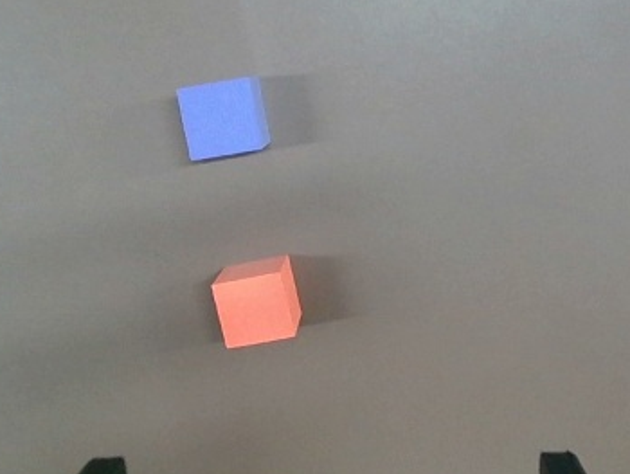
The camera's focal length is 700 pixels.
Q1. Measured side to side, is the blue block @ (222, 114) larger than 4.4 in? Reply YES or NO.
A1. NO

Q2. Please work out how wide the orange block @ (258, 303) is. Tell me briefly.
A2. Best guess: 2.8 in.

